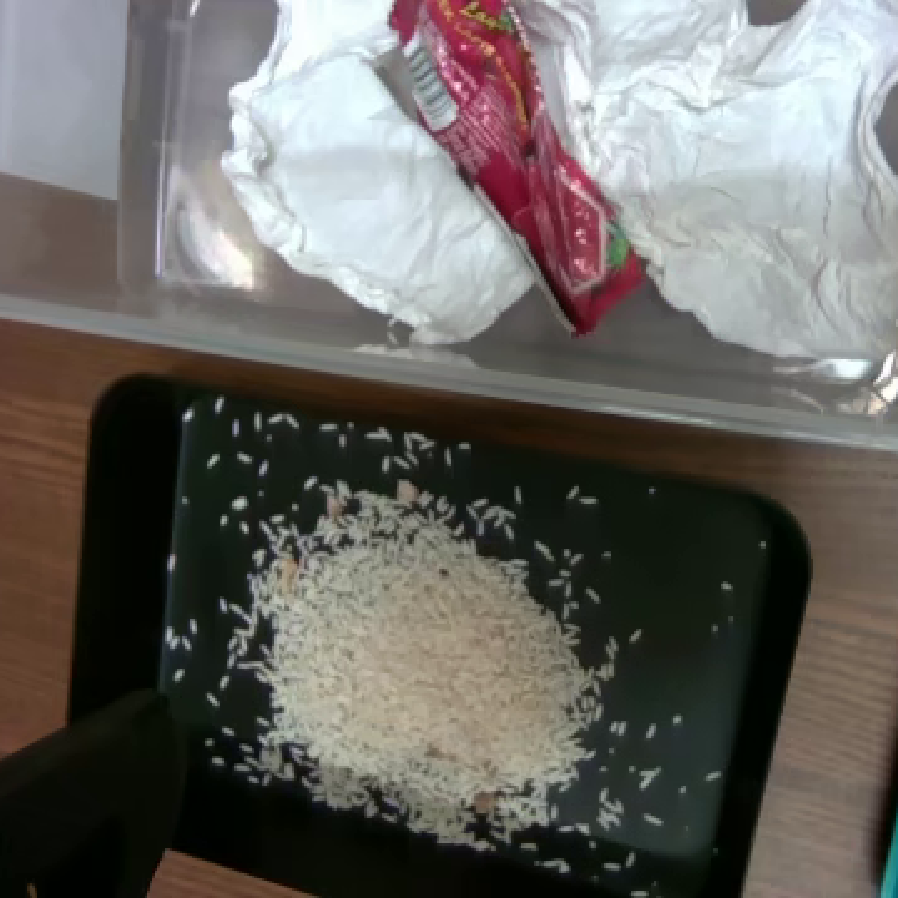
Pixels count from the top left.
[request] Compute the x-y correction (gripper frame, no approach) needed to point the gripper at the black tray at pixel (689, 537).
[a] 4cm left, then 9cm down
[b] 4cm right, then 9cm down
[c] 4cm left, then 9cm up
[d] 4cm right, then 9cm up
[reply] b
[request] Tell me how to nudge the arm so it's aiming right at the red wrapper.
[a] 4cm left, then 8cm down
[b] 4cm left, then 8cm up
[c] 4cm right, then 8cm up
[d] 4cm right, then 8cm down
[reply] b
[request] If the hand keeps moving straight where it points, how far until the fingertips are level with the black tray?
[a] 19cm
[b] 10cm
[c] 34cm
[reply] a
